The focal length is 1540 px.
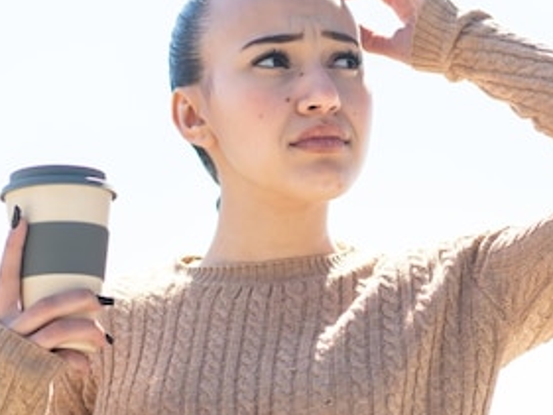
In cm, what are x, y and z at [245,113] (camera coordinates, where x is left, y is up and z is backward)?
(3, 10, -163)

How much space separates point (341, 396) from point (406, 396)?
0.07m

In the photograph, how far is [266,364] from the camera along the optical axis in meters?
1.60

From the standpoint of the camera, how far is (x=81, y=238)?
1380 millimetres

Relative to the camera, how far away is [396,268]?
1.66m

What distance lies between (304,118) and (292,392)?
0.92ft

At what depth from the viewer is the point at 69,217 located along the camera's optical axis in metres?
1.37

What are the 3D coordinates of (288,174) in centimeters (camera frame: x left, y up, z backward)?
(-1, 3, -161)

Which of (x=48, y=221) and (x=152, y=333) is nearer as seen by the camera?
(x=48, y=221)

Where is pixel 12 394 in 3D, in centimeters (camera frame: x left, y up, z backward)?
(25, -18, -146)

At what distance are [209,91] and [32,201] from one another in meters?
0.36

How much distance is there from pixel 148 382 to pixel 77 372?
12 centimetres

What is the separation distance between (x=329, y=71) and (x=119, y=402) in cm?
41

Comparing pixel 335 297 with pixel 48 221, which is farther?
pixel 335 297

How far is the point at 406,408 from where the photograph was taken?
1.57 metres

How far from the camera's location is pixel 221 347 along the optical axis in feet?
5.36

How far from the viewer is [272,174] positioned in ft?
5.34

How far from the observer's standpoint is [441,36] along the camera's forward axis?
5.51 feet

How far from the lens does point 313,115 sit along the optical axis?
1592 millimetres

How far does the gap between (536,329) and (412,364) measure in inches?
6.2
